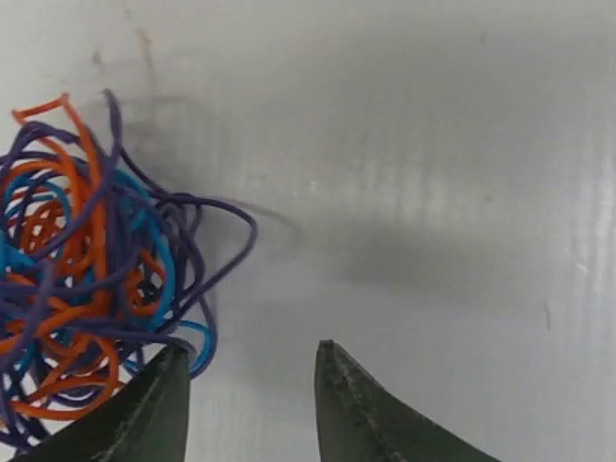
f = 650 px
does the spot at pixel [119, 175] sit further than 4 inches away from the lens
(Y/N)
Y.

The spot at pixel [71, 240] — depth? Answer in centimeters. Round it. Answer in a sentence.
The distance from the camera to the spot at pixel [71, 240] is 15 centimeters.

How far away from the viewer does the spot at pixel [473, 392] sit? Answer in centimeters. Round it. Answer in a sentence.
Along the camera's viewing axis, the spot at pixel [473, 392] is 17 centimeters out.

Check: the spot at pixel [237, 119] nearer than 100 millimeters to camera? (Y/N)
N.

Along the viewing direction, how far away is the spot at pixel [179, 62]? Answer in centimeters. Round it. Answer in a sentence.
The distance between the lens and the spot at pixel [179, 62] is 19 centimeters.

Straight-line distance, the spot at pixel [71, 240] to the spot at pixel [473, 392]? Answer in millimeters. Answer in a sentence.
The direct distance between the spot at pixel [71, 240] and the spot at pixel [473, 392] works out to 109 millimeters.

